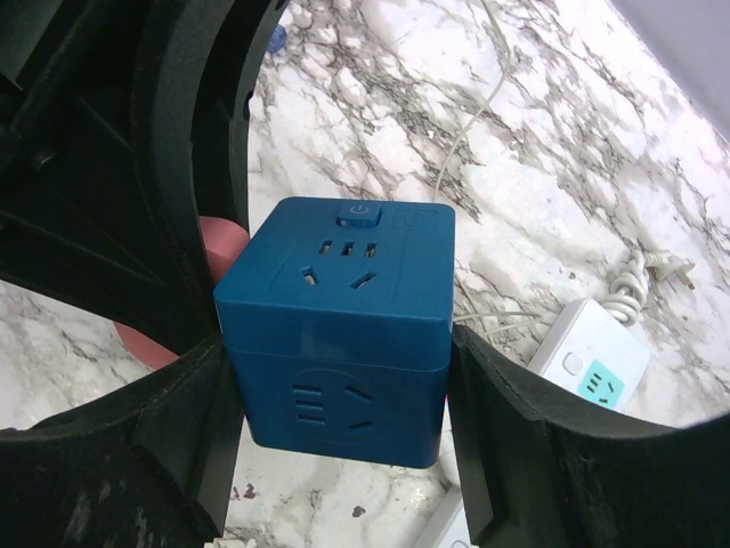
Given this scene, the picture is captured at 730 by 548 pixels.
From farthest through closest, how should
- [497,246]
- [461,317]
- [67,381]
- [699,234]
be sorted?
[699,234], [497,246], [461,317], [67,381]

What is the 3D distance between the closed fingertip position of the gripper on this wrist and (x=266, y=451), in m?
0.209

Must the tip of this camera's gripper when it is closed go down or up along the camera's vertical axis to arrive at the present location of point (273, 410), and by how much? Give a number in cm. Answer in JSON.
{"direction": "down", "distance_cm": 1.8}

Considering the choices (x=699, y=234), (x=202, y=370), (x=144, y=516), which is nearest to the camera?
(x=144, y=516)

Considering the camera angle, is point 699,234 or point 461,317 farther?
point 699,234

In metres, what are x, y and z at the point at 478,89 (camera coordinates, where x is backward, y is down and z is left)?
(-0.437, -0.184, -0.108)

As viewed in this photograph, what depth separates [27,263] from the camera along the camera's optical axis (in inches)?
4.77

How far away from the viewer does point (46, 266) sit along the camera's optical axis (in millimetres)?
124

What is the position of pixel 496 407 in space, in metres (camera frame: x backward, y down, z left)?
(-0.087, 0.025, -0.025)

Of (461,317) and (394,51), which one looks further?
(394,51)

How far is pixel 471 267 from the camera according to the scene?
1.283ft

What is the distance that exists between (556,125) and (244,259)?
428 millimetres

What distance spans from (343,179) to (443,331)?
29.7 centimetres

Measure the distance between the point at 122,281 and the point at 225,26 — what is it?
0.075 m

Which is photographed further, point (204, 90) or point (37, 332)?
point (37, 332)

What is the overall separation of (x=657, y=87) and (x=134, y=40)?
589 mm

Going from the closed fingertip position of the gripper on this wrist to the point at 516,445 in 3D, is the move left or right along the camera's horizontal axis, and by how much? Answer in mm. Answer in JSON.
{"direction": "right", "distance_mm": 31}

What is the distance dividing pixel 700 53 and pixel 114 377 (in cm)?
65.8

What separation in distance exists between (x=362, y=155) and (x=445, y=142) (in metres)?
0.083

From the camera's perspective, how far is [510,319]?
0.389m

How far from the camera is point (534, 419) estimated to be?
6.9cm

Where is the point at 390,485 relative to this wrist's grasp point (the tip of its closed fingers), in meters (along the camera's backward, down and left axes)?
(-0.184, 0.136, -0.022)

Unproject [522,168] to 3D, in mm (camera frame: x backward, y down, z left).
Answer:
(-429, -105, -149)

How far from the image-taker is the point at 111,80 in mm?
87

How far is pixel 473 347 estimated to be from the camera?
0.116 meters

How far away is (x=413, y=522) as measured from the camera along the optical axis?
0.331 meters

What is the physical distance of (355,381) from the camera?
11.3 cm
